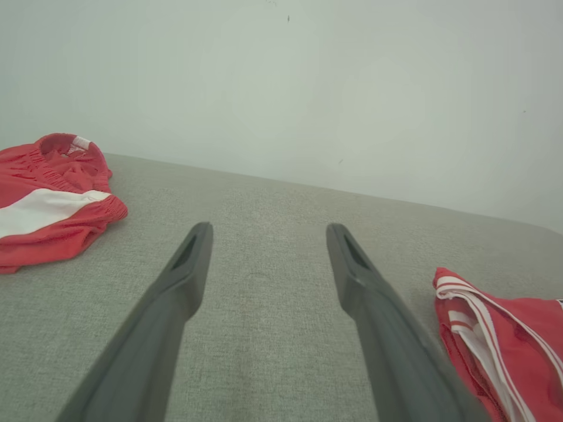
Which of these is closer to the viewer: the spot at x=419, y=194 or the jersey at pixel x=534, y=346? The jersey at pixel x=534, y=346
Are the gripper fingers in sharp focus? No, they look blurry, especially toward the bottom of the photo.
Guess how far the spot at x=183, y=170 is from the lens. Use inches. 16.5 in
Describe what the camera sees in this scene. Two red and white pieces of fabric lie on a grey-green surface, one crumpled at the left and one more folded at the lower right. Two dark gripper fingers reach in from the bottom, with nothing held between them. A plain pale wall fills the background.
